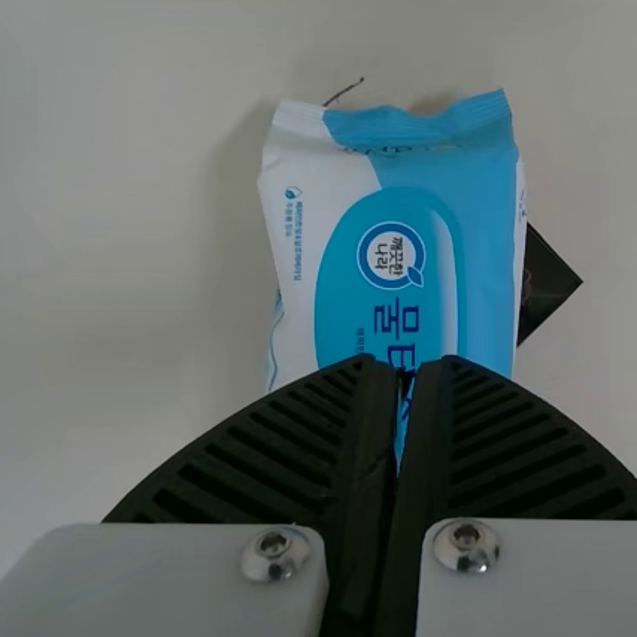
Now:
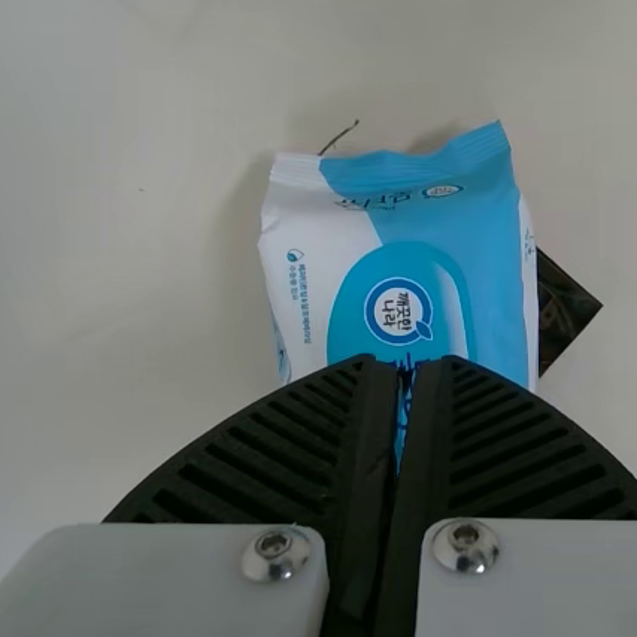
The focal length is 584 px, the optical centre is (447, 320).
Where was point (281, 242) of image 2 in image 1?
[280, 179]
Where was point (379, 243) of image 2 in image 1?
[378, 187]
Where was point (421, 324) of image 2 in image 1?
[413, 270]
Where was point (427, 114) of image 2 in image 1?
[431, 78]
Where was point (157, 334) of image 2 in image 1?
[138, 272]
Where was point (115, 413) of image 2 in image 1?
[86, 349]
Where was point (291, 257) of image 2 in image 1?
[289, 194]
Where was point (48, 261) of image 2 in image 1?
[28, 186]
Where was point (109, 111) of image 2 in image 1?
[108, 38]
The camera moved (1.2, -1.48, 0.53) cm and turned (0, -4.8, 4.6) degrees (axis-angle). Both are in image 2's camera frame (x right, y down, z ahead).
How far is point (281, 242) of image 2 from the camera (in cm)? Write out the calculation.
Match in image 1: (280, 179)
Lens distortion: small
Corrected for the turn = (280, 179) rotated by (0, 4.8, -4.6) degrees = (321, 194)
Disparity in y = 194 − 242 = -48 px
Pixels from centre = 194 − 320 = -126 px
Depth = (focal length × move down − pixels from centre × move ahead) ÷ disparity = (584 × (-1.48) − (-126) × 0.53) ÷ (-48) = (-864.32 − (-66.78)) ÷ (-48) = -797.54 ÷ (-48) = 16.6 cm
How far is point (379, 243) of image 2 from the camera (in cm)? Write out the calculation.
Match in image 1: (378, 187)
Lens distortion: small
Corrected for the turn = (378, 187) rotated by (0, 4.8, -4.6) degrees = (417, 192)
Disparity in y = 192 − 243 = -51 px
Pixels from centre = 192 − 320 = -128 px
Depth = (focal length × move down − pixels from centre × move ahead) ÷ disparity = (584 × (-1.48) − (-128) × 0.53) ÷ (-51) = (-864.32 − (-67.84)) ÷ (-51) = -796.48 ÷ (-51) = 15.6 cm
